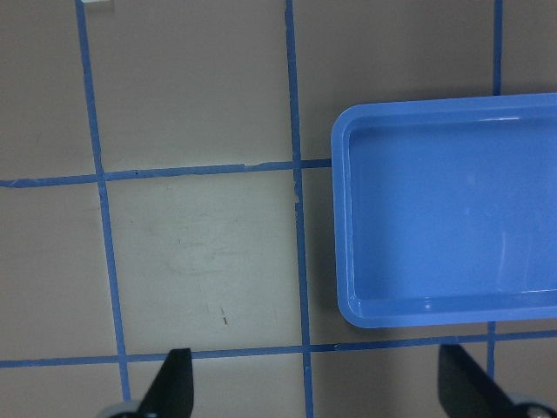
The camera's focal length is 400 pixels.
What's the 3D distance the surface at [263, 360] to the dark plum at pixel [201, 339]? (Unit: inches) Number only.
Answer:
not in frame
Give a pixel on the tray, and its distance along the optical axis in inches.
Answer:
[453, 218], 19.6 inches
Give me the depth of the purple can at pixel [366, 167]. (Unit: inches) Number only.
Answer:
purple can not visible
